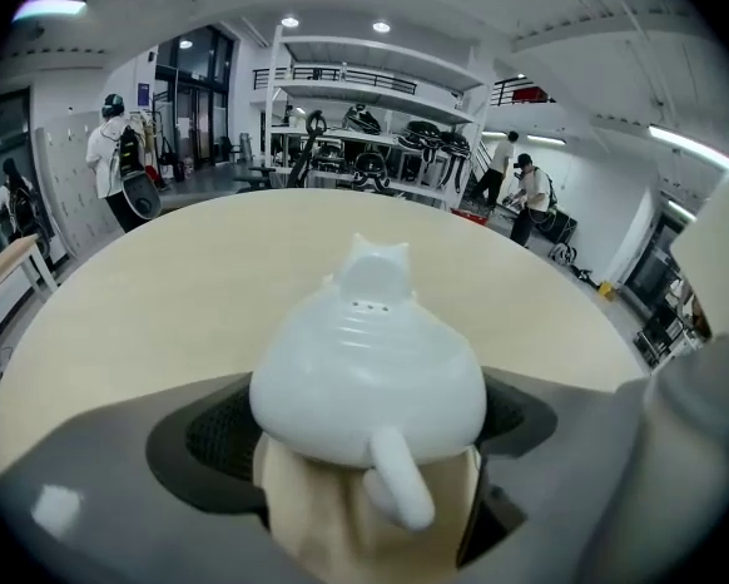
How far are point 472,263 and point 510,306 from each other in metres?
0.109

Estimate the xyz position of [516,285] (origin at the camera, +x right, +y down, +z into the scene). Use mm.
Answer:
(265, -10, 277)

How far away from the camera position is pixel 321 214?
390mm

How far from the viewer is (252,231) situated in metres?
0.297

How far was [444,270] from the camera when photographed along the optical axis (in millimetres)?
279

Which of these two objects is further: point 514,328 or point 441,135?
point 441,135

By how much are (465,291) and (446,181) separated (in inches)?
76.26

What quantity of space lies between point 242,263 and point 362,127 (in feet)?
6.538

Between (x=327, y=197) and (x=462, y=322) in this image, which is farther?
(x=327, y=197)

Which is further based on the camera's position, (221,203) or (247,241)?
(221,203)

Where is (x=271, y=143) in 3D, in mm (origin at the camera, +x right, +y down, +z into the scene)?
(-825, -1296, 1287)

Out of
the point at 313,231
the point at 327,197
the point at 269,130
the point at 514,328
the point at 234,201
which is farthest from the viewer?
the point at 269,130

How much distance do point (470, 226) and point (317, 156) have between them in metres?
1.626

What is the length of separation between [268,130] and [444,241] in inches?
70.93

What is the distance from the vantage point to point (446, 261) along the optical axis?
0.997ft

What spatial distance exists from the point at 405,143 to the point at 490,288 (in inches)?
68.65

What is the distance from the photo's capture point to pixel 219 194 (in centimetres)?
226.1

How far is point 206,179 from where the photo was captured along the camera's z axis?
9.367 feet

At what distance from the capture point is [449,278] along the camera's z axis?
0.863ft

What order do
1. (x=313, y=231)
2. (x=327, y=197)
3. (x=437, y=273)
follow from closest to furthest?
(x=437, y=273), (x=313, y=231), (x=327, y=197)

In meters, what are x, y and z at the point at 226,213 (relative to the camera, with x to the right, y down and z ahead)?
(-0.301, -0.167, 0.337)

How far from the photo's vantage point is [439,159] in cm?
159.0

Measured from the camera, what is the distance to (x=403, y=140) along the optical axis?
4.510 feet
